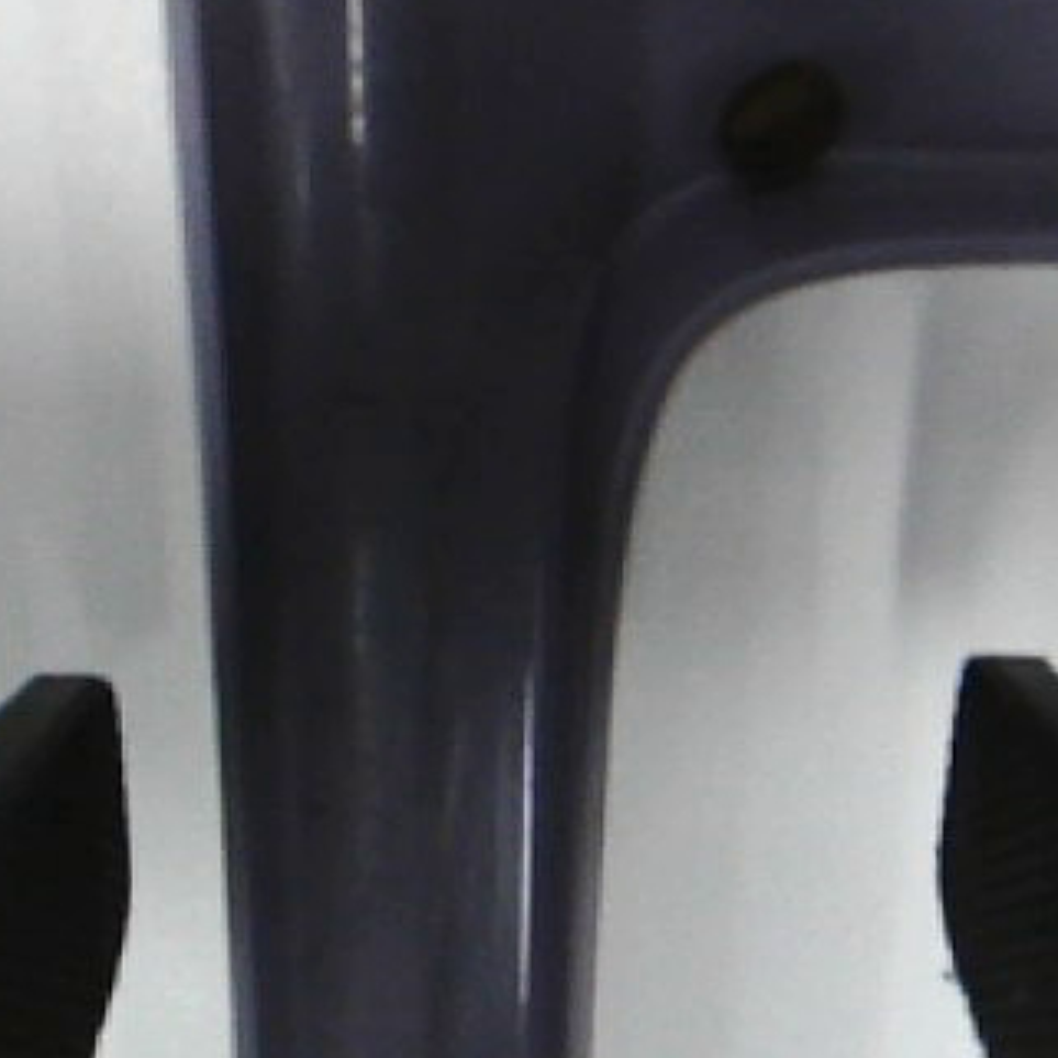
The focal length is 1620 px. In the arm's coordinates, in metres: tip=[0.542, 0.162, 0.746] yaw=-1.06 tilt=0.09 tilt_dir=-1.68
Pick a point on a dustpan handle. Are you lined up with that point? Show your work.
Dustpan handle: pixel (387, 631)
Where the gripper would land: (504, 624)
Offset right in the image ≈ -0.010 m
Offset up in the image ≈ 0.000 m
Image right, in the arm's axes = (cos(yaw), sin(yaw)) = (cos(-1.06), sin(-1.06)) = (0.489, -0.872)
Image up, in the arm's axes = (-sin(yaw), cos(yaw)) = (0.872, 0.489)
Move = offset right × image right + offset up × image up = -0.010 × (0.489, -0.872) + 0.000 × (0.872, 0.489) = (-0.005, 0.009) m
Target = tip + move = (0.542, 0.162) + (-0.005, 0.009) = (0.537, 0.171) m
Distance to move = √((-0.005)² + 0.009²) = 0.010 m
Lined up (within 0.02 m)? 0.010 < 0.02, so yes
